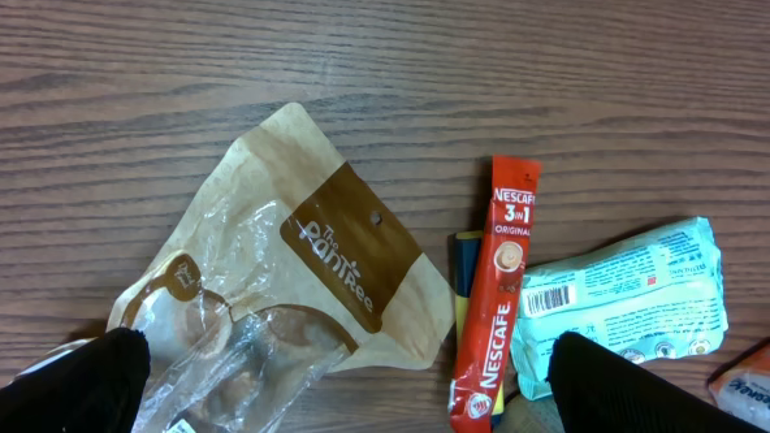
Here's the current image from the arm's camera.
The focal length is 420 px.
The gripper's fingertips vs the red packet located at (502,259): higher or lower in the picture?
lower
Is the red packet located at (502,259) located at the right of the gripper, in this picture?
yes
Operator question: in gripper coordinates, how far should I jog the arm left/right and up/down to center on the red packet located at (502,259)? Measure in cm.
8.0 right / 5.2 down
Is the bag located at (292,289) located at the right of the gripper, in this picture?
no
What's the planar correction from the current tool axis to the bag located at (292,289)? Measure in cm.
2.9 left / 5.5 down
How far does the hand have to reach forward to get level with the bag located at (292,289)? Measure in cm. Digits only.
9.7
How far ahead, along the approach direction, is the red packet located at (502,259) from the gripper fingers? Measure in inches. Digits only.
4.7
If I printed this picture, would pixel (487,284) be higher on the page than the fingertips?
yes
